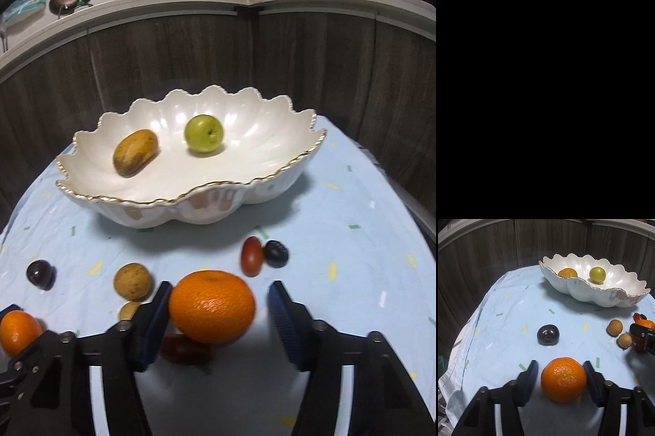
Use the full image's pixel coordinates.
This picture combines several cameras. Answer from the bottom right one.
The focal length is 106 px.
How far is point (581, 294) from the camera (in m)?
0.160
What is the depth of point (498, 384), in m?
0.103
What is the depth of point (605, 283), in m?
0.272
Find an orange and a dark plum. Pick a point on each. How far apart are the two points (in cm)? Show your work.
Orange: at (563, 379), depth ≈ 8.3 cm
Dark plum: at (548, 334), depth ≈ 13.1 cm
Difference in the image plane ≈ 4.2 cm
Depth difference = 13.1 - 8.3 = 4.8 cm
Total distance = √(difference in the image plane² + depth difference²) = √(4.2² + 4.8²) = 6.4 cm
